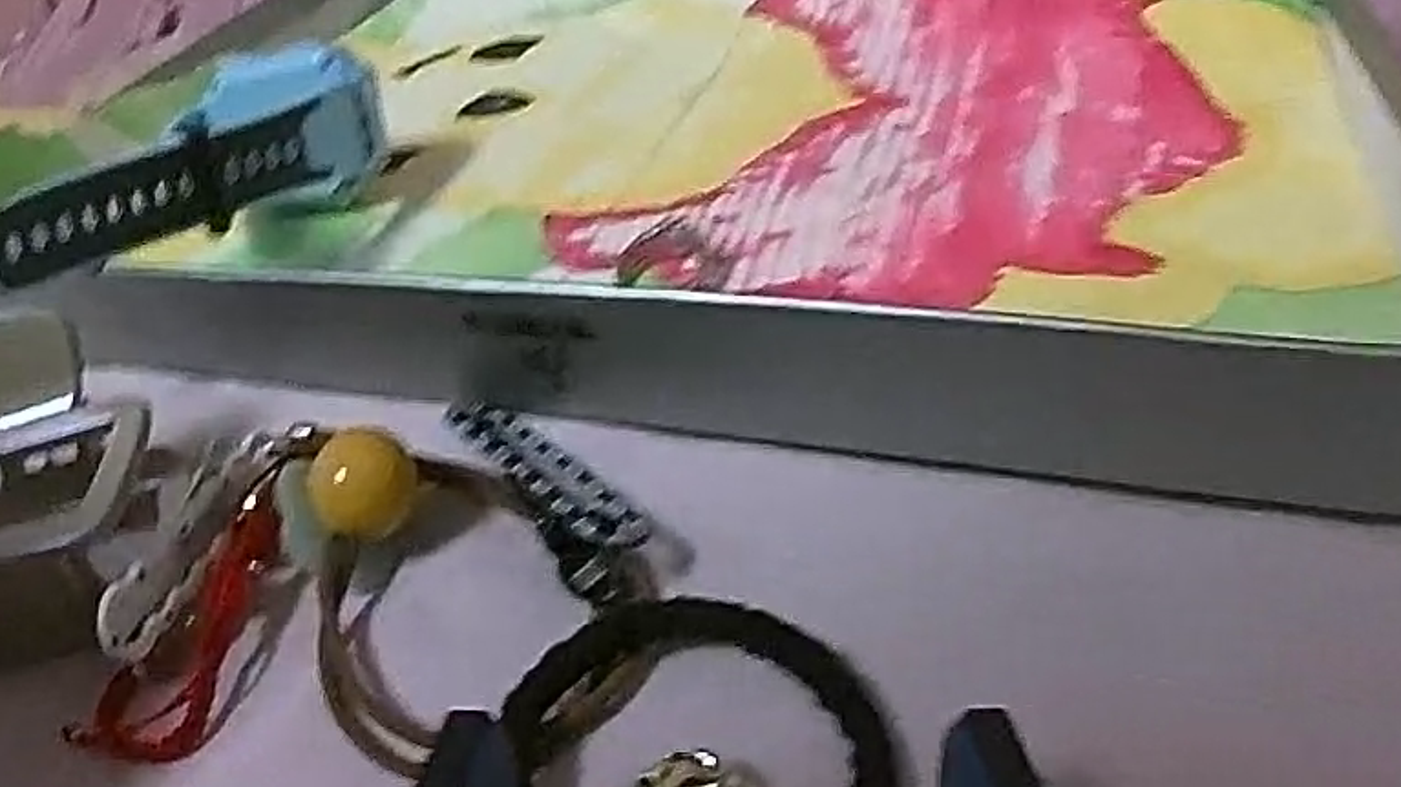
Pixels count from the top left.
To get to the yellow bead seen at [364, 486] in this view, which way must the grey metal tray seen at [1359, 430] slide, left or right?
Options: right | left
left

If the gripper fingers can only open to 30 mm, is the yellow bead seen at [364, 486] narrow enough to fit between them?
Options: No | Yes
Yes

